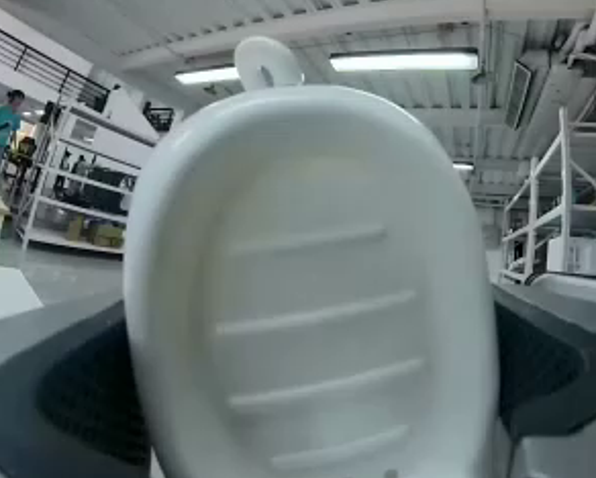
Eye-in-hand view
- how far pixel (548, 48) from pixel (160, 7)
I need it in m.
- 3.74 meters
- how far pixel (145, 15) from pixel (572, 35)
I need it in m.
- 4.04 meters
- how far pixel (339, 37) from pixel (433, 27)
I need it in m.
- 0.90 meters
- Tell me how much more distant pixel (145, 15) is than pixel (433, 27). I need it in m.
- 0.63 meters
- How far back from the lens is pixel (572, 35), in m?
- 1.35 meters
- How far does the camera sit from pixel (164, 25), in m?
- 2.72 meters
